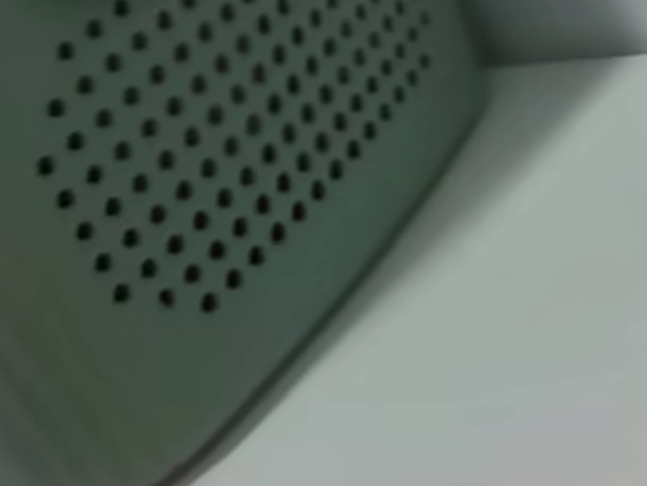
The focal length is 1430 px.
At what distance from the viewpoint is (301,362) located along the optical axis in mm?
442

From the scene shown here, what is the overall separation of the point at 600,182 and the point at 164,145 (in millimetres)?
145

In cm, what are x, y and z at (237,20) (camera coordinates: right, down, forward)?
(-2.5, -6.4, 40.6)

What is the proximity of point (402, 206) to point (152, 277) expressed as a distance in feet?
0.356

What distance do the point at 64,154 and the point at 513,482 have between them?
5.44 inches

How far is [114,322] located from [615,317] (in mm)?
135

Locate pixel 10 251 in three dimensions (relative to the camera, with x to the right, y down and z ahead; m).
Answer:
(-0.078, 0.002, 0.360)

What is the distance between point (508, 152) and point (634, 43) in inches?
2.32

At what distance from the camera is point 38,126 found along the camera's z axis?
35.6cm

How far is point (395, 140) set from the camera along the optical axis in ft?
1.541

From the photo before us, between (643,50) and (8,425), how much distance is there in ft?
0.821

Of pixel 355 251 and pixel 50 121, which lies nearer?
pixel 50 121

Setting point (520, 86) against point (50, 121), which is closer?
point (50, 121)

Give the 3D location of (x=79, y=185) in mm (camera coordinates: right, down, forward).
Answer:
(-63, -15, 368)

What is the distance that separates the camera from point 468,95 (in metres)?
0.499

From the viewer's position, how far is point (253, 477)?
16.27 inches

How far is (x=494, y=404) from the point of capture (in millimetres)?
383

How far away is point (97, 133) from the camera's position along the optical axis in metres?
0.368

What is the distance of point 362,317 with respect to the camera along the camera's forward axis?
447 mm

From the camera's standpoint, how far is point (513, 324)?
40.8 centimetres
